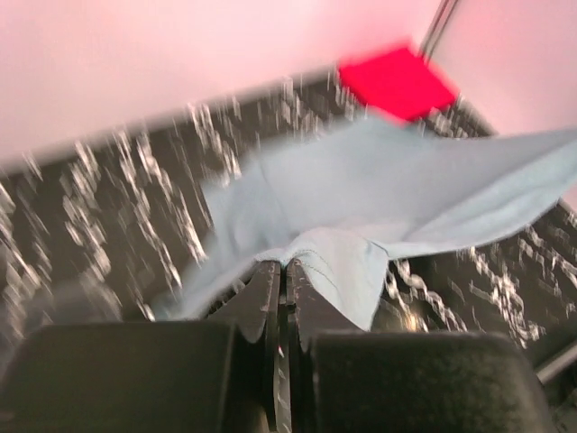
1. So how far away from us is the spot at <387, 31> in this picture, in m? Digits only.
0.838
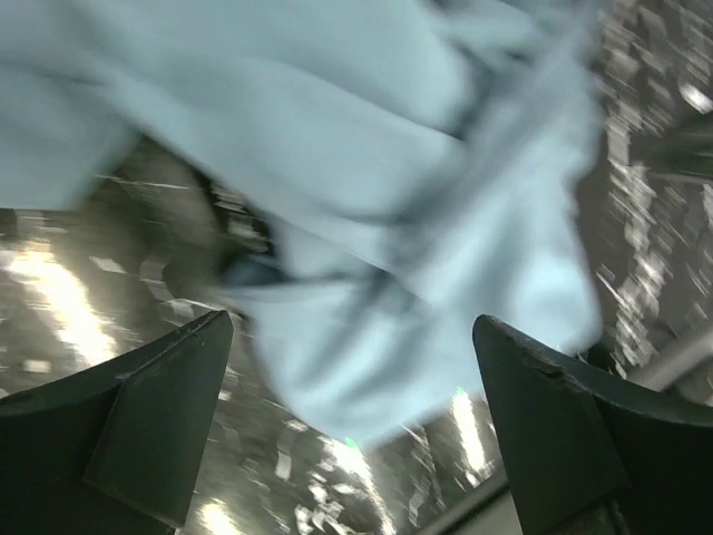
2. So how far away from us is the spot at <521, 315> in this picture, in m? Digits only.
0.236
